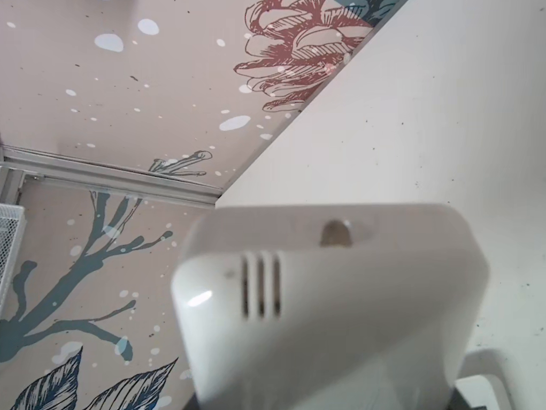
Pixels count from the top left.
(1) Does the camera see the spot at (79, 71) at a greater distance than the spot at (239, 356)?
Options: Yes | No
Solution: Yes
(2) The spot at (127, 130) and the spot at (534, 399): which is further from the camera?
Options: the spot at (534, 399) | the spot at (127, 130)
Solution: the spot at (127, 130)
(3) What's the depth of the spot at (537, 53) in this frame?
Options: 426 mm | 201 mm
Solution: 201 mm
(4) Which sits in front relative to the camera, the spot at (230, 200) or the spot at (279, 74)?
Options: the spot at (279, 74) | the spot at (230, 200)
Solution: the spot at (279, 74)
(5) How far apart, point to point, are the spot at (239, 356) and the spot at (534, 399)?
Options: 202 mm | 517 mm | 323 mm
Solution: 202 mm
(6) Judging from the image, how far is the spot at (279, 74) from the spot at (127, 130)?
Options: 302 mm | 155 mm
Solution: 302 mm
